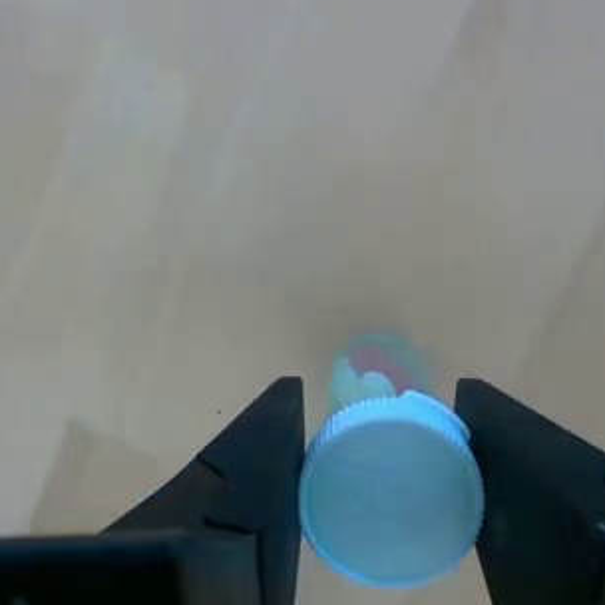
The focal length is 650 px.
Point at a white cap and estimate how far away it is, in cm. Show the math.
Position in the image: (389, 482)
Edge pixels: (391, 397), (391, 586)
Apparent size = 586 - 397 = 189 px
Actual size ≈ 2.7 cm
Distance from the camera = focal length × actual size / apparent size = 650 × 2.7 / 189 = 9.3 cm
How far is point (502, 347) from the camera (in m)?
0.157
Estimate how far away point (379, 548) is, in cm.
9.1
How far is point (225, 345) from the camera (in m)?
0.158
